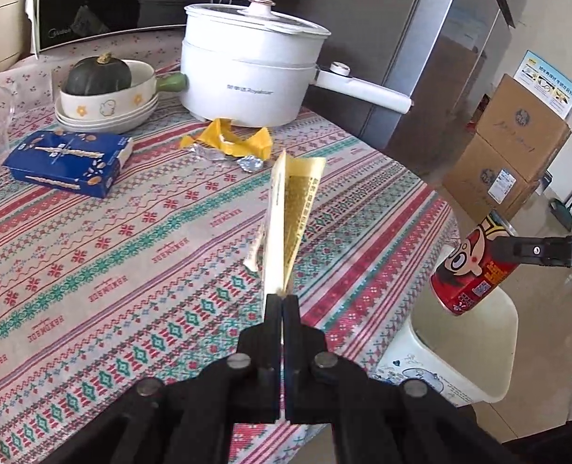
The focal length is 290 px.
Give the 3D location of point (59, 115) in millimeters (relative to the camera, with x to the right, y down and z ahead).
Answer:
(-318, -164, 287)

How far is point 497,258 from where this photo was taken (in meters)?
0.17

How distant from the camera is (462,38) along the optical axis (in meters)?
0.47

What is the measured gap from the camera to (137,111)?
33.6 cm

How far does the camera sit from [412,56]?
465 mm

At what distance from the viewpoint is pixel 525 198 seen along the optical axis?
90.8 centimetres

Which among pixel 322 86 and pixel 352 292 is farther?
pixel 322 86

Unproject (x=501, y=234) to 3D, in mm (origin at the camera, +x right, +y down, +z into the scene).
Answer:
(161, 2, 171)

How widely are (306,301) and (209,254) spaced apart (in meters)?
0.10

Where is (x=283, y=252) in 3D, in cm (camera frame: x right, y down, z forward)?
(-0.1, 1.0, 14.1)

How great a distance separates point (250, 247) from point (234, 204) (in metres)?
0.06

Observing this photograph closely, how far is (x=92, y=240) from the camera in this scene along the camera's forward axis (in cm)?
23.8

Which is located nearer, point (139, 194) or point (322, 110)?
point (139, 194)

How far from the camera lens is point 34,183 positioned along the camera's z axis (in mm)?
252

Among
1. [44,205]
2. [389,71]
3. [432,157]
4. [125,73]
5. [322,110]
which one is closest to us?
[44,205]

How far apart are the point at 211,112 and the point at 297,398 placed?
412 millimetres

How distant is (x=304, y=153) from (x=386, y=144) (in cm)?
27.7

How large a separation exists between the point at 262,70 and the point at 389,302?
13.04 inches

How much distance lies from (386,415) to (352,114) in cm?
67.7

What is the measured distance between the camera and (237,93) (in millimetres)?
369

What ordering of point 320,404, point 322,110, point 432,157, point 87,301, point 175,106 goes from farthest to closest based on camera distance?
point 432,157 > point 322,110 > point 175,106 > point 87,301 > point 320,404

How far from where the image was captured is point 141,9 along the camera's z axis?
34.4 centimetres

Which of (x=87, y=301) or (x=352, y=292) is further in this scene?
(x=352, y=292)
